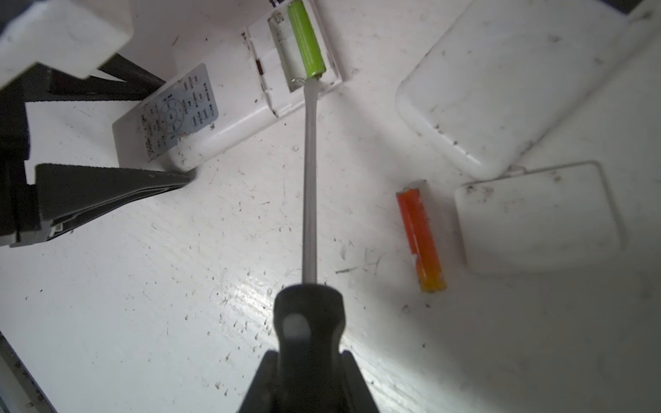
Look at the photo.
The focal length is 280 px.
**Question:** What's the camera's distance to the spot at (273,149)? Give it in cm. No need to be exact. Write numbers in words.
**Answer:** sixteen centimetres

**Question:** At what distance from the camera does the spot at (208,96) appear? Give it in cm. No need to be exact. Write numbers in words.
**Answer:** sixteen centimetres

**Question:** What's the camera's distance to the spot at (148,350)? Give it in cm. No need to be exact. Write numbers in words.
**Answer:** eighteen centimetres

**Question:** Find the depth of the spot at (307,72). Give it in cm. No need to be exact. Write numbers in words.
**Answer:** fourteen centimetres

